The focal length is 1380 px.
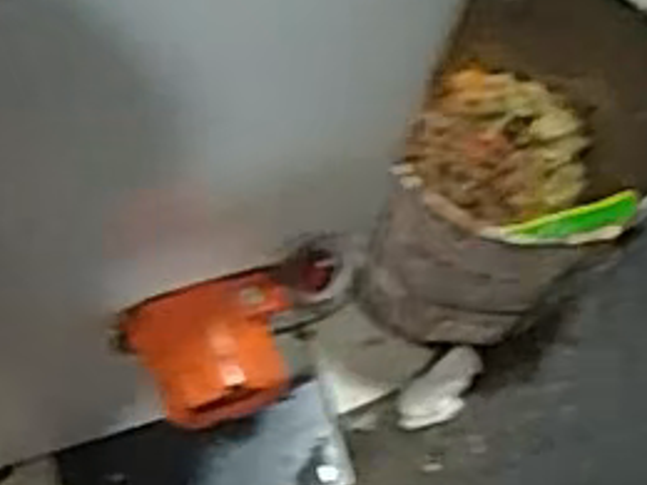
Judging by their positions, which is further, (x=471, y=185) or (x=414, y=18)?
(x=471, y=185)

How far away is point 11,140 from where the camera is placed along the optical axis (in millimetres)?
809

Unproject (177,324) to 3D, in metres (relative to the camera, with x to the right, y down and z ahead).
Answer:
(-0.111, 0.063, 1.055)

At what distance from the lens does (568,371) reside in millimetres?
1505

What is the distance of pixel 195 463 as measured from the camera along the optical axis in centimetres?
143.6

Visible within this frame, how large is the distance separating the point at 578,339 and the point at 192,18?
911 millimetres

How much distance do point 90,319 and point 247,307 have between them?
122 millimetres

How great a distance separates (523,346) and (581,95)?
262mm

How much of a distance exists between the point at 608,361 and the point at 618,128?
0.25 metres

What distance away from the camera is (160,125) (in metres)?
0.83

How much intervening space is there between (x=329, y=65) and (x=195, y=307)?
302 millimetres

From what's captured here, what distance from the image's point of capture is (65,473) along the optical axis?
1.41m

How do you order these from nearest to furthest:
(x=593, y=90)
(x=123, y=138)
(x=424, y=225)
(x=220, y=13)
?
(x=220, y=13), (x=123, y=138), (x=424, y=225), (x=593, y=90)

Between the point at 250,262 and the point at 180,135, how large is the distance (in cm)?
22.2

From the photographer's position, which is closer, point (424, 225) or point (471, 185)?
point (424, 225)

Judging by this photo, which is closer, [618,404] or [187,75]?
[187,75]

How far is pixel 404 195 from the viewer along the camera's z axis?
1.25 metres

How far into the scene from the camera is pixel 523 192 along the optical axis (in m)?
1.49

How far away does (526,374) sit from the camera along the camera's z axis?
1.48 metres

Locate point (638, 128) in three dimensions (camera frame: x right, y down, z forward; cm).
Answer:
(30.8, -11.2, 144.4)

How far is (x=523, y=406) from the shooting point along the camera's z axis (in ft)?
4.89

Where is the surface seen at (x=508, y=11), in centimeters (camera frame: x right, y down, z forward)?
(17.3, -21.9, 137.3)

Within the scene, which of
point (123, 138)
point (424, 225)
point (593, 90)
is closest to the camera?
point (123, 138)
